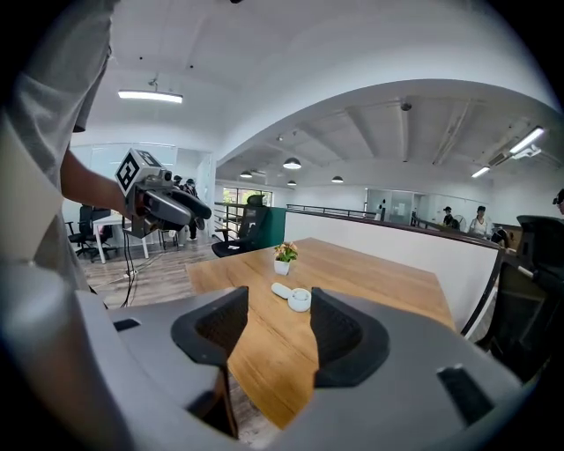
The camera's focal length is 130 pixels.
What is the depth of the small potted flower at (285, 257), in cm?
56.9
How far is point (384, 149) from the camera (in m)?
3.965
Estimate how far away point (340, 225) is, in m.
1.019
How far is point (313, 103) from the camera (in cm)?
111.4
